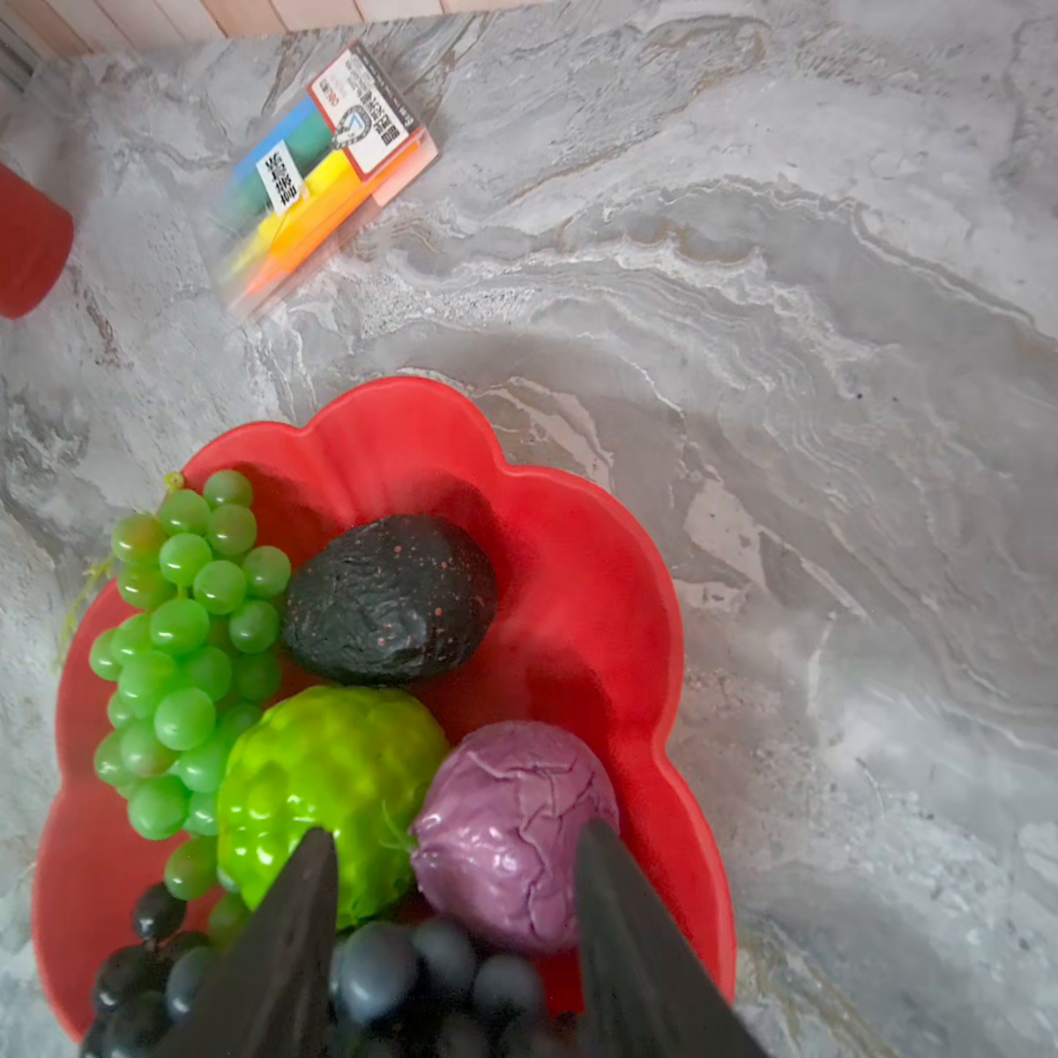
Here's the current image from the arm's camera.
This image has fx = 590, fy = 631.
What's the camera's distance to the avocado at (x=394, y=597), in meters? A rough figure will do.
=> 0.19 m
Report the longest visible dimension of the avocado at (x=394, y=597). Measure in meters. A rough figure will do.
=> 0.07 m
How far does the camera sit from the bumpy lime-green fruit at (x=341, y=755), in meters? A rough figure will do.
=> 0.17 m
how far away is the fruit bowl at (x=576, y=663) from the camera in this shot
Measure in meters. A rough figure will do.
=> 0.20 m
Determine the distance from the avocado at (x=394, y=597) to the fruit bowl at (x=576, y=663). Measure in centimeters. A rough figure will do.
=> 7 cm
